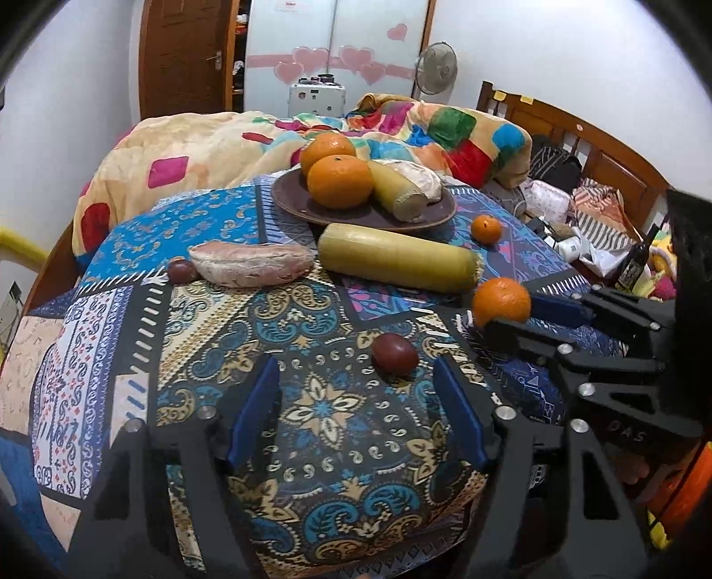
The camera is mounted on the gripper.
Q: If your gaze crosses the photo side to side and lands on the pale pink peeled segment later than the small dark red round fruit at (394, 352), which edge is it heading toward, left or right?
A. left B. right
A: A. left
Q: If the yellow-green fruit at (396, 195) and the pale pink peeled segment were accidentally swapped, on which side of the pale pink peeled segment would the yellow-green fruit at (396, 195) then be, right or left?
A. left B. right
A: A. left
Q: Would a depth camera at this viewpoint give the small dark red round fruit at (394, 352) a greater depth reading than the yellow-green fruit at (396, 195)?
A. yes B. no
A: B. no
Q: To touch the small dark red round fruit at (394, 352), would the camera have to travel farther than the yellow-green fruit at (396, 195) is from it?
A. yes B. no
A: B. no
